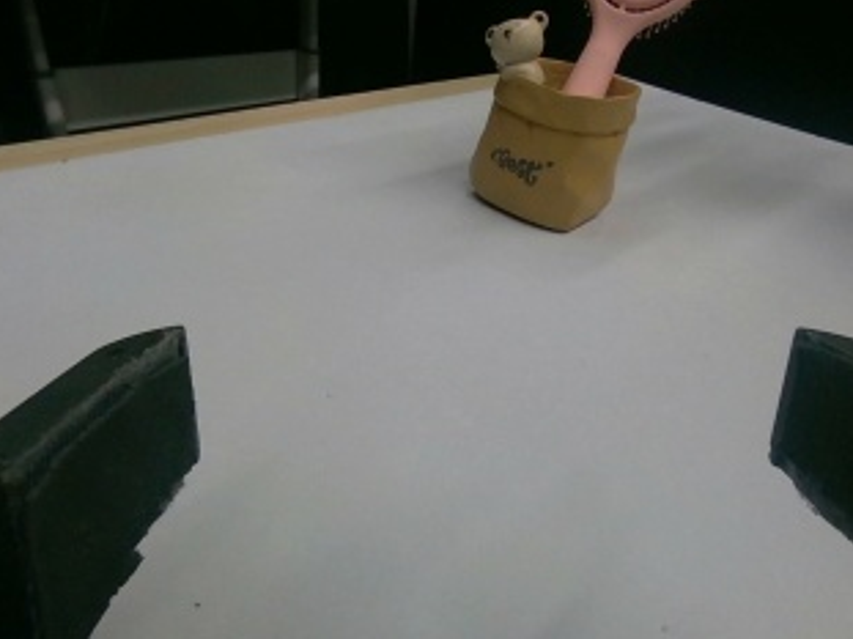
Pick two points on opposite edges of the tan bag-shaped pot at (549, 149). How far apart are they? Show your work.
True size: about 7.2 cm
Opposite edges: (488, 125), (614, 161)
Apparent size = sqrt((614 - 488)^2 + (161 - 125)^2) = 131 px
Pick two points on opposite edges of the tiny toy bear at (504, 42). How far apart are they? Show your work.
True size: about 2.9 cm
Opposite edges: (485, 41), (540, 46)
Apparent size = sqrt((540 - 485)^2 + (46 - 41)^2) = 55 px
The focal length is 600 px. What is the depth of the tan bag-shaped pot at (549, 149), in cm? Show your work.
Distance from the camera = focal length * true size / apparent size = 600 * 7.2 / 131 = 33.0 cm
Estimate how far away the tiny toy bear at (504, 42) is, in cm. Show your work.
Distance from the camera = focal length * true size / apparent size = 600 * 2.9 / 55 = 31.6 cm
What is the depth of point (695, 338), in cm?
26.5
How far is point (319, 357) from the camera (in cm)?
22.5
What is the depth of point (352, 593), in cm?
14.9
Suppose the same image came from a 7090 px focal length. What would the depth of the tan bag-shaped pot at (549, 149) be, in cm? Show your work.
Distance from the camera = focal length * true size / apparent size = 7090 * 7.2 / 131 = 389.7 cm
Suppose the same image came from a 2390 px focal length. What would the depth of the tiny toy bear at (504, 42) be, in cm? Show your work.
Distance from the camera = focal length * true size / apparent size = 2390 * 2.9 / 55 = 126.0 cm
